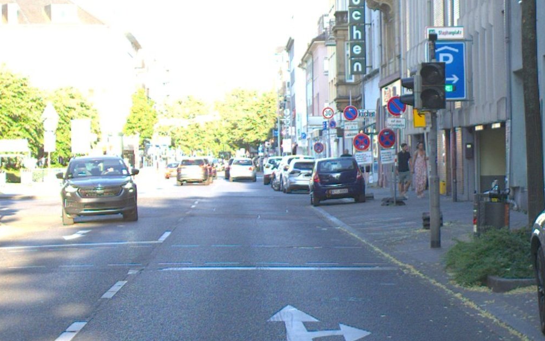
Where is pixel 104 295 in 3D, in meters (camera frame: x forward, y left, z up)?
(19.97, 1.79, -1.33)

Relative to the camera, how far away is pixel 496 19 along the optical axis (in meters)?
49.2

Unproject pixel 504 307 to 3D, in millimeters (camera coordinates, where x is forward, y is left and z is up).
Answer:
(17990, -2230, -1313)

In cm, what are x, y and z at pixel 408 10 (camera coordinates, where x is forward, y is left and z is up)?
(7598, -550, 643)

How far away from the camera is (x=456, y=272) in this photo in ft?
77.6

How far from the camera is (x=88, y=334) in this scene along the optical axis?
15584mm

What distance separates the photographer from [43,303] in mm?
19344

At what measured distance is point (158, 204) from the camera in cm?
4612

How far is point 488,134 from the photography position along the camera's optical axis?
178 ft

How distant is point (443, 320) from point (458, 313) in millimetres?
735

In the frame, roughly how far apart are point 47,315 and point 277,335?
3.08 meters

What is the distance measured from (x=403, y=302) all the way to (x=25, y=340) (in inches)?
197

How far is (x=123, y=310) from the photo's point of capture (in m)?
18.2

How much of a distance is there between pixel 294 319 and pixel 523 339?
2.48 metres

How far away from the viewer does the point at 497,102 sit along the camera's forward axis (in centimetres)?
4914

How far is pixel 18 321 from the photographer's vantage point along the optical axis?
17.2 meters
